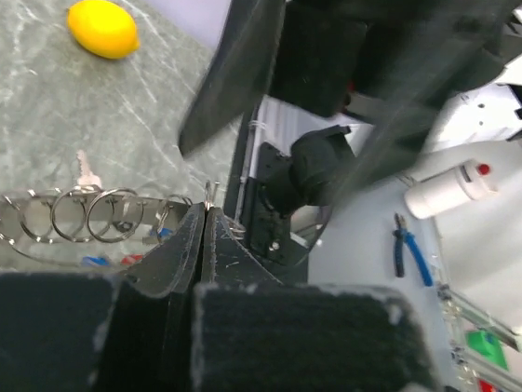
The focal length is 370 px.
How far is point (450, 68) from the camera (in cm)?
12.6
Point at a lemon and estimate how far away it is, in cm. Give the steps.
Position in the image: (100, 26)
Edge pixels: (92, 51), (115, 4)
Apparent size = sqrt((115 - 92)^2 + (51 - 4)^2) = 52 px
Actual size ≈ 6.6 cm
Depth = focal length * actual size / apparent size = 370 * 6.6 / 52 = 47.0 cm
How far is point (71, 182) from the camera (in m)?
0.376
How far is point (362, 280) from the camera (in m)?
0.598
